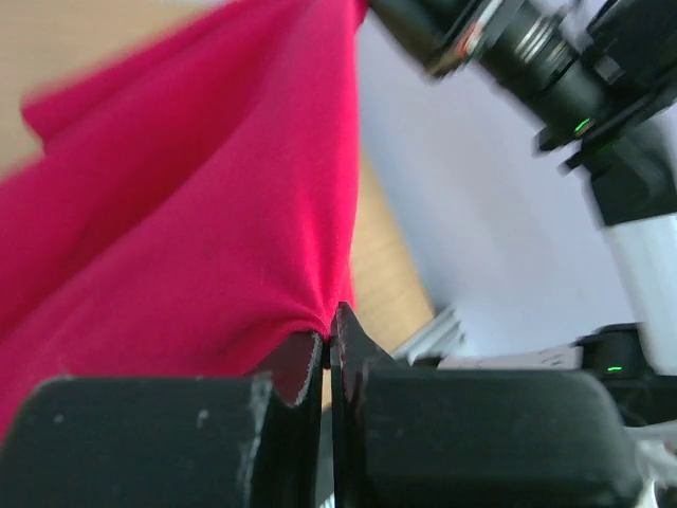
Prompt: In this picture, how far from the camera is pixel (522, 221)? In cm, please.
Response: approx. 78.0 centimetres

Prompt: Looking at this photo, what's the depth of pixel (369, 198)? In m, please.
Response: approx. 0.847 metres

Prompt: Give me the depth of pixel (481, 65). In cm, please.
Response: approx. 29.7 centimetres

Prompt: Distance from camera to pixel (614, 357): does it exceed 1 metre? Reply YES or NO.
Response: NO

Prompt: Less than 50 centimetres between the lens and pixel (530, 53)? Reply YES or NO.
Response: YES

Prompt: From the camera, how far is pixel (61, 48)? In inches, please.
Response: approx. 20.5 inches

